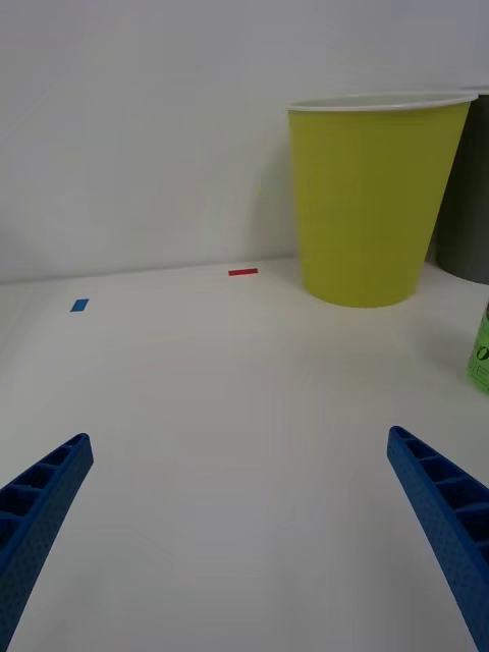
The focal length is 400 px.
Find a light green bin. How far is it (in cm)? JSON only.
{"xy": [368, 200], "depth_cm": 42.7}
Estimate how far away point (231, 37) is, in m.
0.50
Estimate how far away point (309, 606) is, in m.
0.22
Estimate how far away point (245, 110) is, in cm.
54.3
